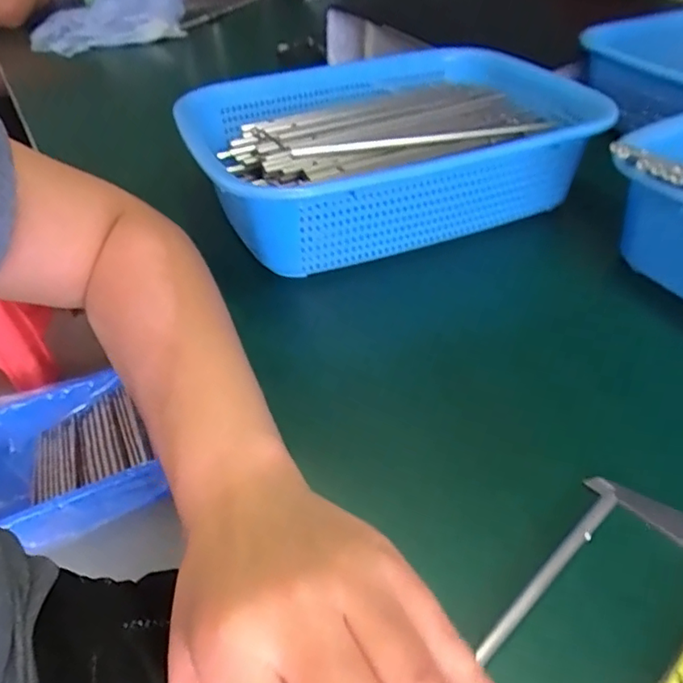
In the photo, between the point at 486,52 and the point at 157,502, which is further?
the point at 157,502

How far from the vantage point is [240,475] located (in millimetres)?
225

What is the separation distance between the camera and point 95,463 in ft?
3.522

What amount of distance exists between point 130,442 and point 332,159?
83.1cm

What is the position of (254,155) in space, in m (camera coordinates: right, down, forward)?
(-0.065, -0.140, 0.432)

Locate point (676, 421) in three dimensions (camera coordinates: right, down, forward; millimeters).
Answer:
(213, 51, 364)

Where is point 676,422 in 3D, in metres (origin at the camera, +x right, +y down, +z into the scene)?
(0.212, 0.052, 0.365)

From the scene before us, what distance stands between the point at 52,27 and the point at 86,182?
60.1cm

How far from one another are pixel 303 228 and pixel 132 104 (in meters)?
0.622

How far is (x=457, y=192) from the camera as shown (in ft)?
1.183

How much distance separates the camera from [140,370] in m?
0.260

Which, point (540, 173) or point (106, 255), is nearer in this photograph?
point (106, 255)

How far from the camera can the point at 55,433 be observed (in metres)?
1.116

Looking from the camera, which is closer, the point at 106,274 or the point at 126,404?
the point at 106,274

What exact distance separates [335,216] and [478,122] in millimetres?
159

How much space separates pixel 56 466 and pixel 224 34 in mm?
839

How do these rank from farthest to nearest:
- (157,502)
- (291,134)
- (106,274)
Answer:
(157,502)
(291,134)
(106,274)

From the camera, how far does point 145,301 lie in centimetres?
27.1

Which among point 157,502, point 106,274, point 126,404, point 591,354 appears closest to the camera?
point 106,274

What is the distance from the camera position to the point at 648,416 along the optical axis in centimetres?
37.4

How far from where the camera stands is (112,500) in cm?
98.9

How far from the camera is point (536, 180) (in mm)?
393

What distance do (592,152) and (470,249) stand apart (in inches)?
3.97
